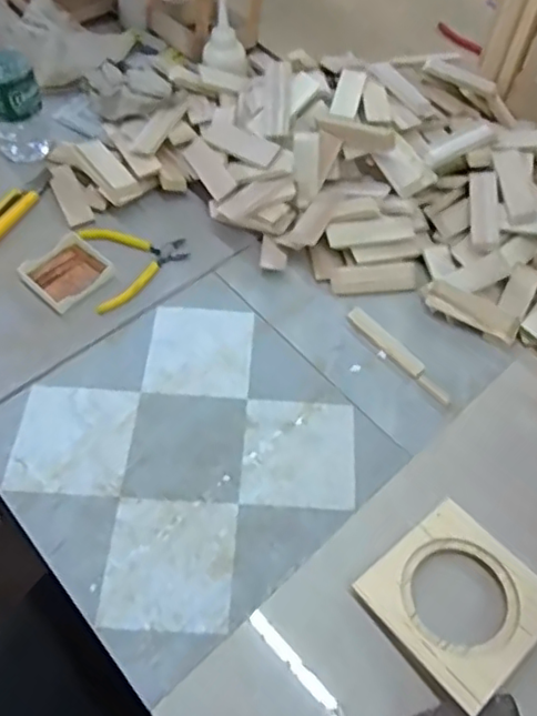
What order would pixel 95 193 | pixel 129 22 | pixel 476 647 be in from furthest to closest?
pixel 129 22 → pixel 95 193 → pixel 476 647

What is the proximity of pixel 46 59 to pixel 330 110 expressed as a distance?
1.272 feet

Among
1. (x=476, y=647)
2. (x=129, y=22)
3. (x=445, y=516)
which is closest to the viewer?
(x=476, y=647)

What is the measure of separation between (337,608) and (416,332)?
29.2cm

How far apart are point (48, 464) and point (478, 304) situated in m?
0.46

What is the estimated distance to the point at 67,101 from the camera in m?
0.86

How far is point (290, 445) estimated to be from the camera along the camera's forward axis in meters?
0.63

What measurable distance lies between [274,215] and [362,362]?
0.626 feet

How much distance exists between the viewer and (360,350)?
0.69 metres

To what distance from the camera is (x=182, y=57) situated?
0.93 metres

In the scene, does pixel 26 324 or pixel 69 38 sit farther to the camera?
pixel 69 38

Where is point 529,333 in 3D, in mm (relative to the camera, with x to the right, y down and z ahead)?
(279, -26, 687)

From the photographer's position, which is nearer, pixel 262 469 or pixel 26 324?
pixel 262 469

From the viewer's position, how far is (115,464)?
61.1 centimetres

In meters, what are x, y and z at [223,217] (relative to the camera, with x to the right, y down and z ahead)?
(-0.050, -0.158, 0.726)

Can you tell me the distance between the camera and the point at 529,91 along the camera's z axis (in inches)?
32.68

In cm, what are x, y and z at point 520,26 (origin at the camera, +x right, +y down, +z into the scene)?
(30.6, -40.2, 75.0)

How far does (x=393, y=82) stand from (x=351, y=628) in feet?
2.02

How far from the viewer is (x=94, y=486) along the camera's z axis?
600mm

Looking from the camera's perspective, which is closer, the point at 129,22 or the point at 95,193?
the point at 95,193

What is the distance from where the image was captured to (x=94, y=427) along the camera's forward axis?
2.077 ft

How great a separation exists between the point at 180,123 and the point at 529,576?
1.990 feet

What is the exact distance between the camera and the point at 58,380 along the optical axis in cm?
65.6
